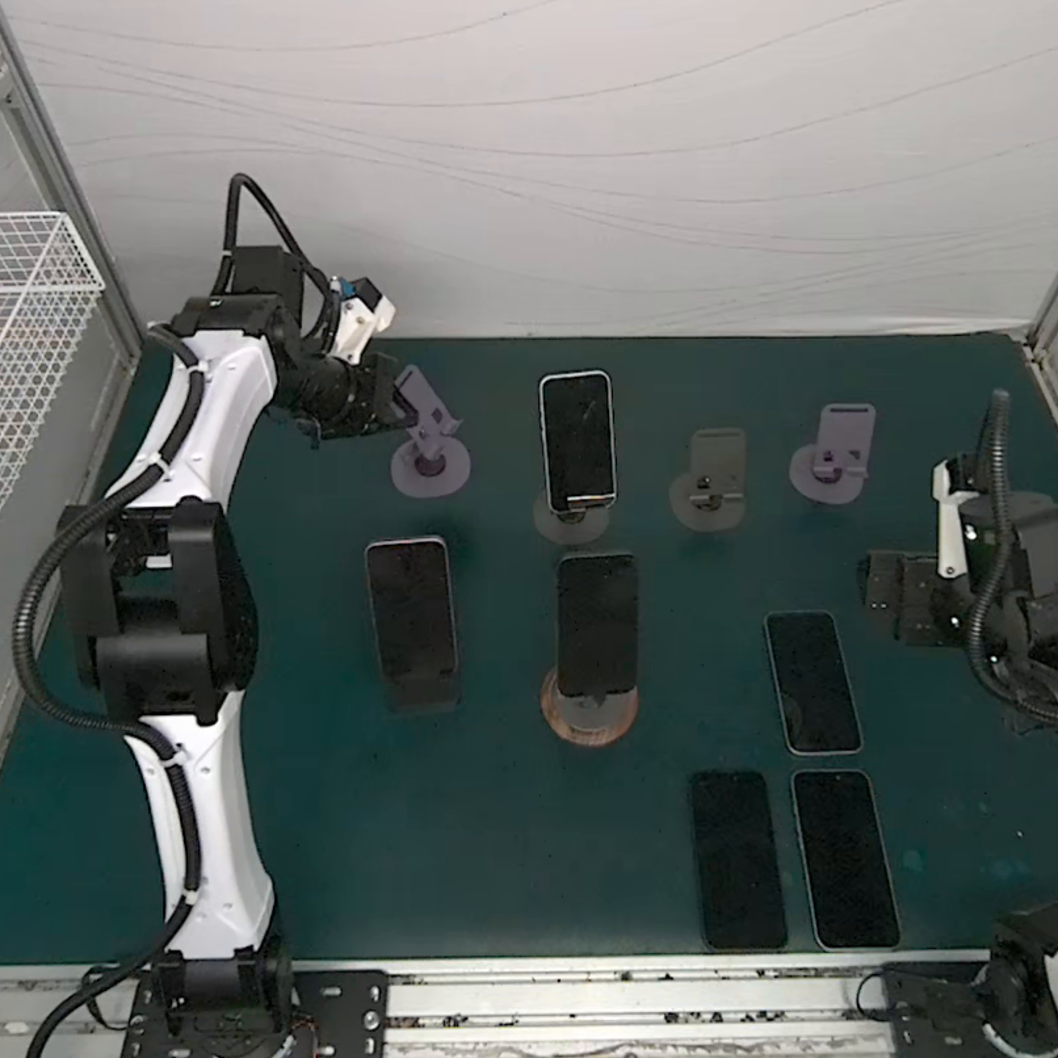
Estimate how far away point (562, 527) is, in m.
1.066
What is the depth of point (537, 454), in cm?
99.1
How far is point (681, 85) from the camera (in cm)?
101.2
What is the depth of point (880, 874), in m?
0.819
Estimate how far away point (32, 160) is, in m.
1.033
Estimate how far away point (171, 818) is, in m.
0.602
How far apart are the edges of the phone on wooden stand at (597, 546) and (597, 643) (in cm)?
9.2
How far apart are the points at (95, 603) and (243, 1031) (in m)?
0.355
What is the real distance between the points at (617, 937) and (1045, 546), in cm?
47.6
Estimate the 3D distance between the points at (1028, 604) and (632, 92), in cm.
66.1
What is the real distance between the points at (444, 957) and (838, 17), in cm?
94.2
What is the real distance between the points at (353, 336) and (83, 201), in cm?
44.6
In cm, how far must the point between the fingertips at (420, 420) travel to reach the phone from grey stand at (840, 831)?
53.8
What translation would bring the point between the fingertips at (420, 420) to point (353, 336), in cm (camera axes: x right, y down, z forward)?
-5.3, -7.8, -6.1
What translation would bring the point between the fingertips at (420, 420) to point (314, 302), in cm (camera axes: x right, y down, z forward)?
-8.4, -10.6, -8.5
